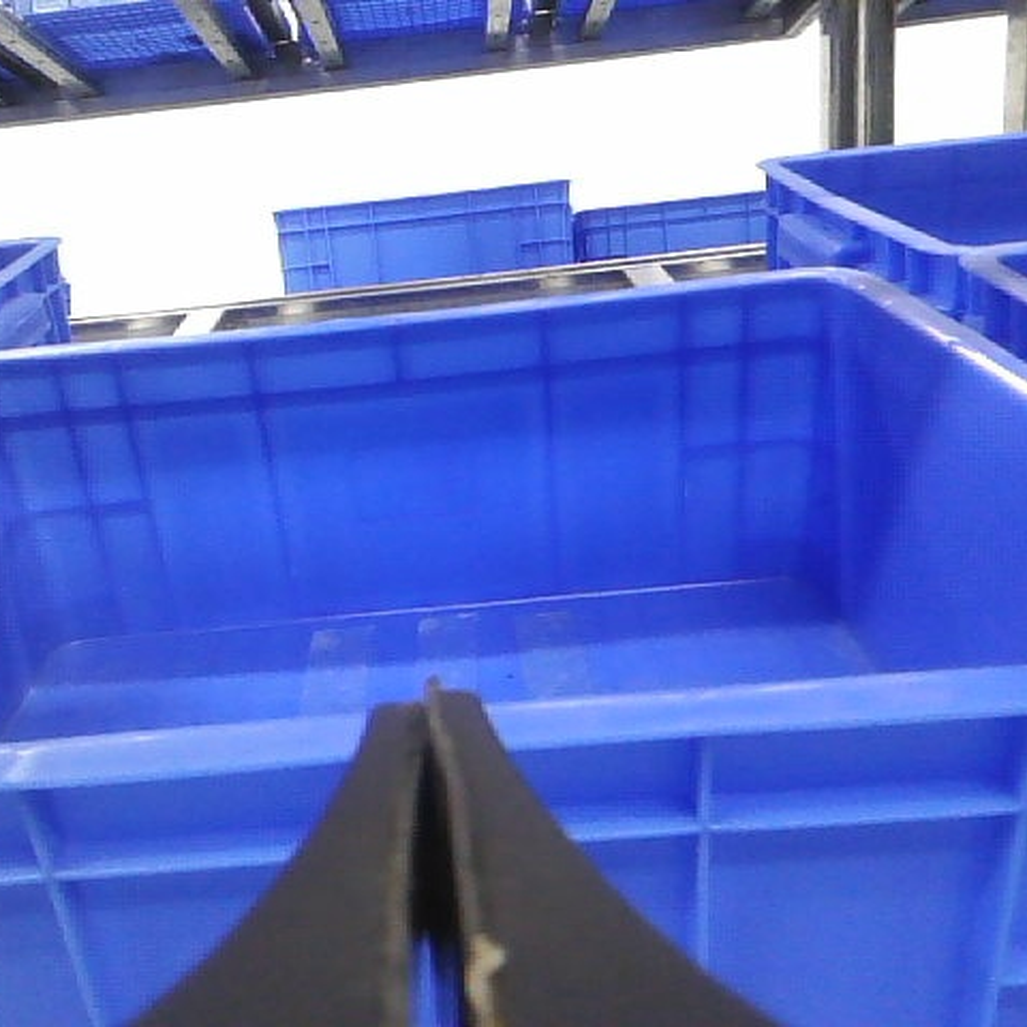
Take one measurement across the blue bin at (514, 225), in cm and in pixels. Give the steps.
True span ≈ 43.3 cm
Edge pixels: (280, 251), (570, 222)
Span in the image = sqrt((570 - 280)^2 + (251 - 222)^2) = 291 px
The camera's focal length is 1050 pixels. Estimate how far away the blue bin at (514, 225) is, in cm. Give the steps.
Distance = focal length * true span / span in the image = 1050 * 43.3 / 291 = 156.2 cm
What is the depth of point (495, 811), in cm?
8.7
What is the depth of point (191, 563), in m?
0.55
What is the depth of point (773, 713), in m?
0.20
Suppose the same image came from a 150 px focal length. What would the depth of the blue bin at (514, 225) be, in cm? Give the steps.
Distance = focal length * true span / span in the image = 150 * 43.3 / 291 = 22.3 cm
